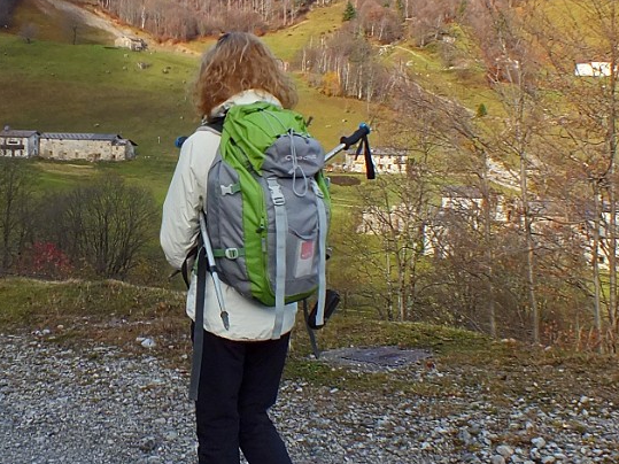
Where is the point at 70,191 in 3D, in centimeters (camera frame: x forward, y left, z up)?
(5345, 1703, 274)

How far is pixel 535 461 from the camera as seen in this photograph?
624 centimetres

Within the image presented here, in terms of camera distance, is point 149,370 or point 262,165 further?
point 149,370

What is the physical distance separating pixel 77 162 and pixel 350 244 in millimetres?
50009

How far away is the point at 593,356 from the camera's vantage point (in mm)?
8764

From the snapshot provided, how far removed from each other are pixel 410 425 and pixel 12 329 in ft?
17.1

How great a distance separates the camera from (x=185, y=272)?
3973mm

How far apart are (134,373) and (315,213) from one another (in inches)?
185

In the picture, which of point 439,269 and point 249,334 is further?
point 439,269

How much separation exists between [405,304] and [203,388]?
22.3 m

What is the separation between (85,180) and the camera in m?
64.2

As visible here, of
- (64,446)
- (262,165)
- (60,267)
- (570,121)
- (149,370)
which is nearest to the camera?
(262,165)

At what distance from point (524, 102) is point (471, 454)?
1109 centimetres

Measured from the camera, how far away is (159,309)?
33.6 feet

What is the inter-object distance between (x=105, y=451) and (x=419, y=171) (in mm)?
16566

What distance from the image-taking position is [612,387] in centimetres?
773

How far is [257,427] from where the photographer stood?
164 inches

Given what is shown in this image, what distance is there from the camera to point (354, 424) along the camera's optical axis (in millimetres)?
6889

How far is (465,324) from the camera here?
2214cm

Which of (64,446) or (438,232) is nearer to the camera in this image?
(64,446)

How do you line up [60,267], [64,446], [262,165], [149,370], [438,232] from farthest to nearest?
[60,267] > [438,232] > [149,370] > [64,446] > [262,165]

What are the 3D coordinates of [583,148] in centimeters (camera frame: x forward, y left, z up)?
(1505, -467, 158)

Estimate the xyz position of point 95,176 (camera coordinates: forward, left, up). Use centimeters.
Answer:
(6713, 1905, 479)
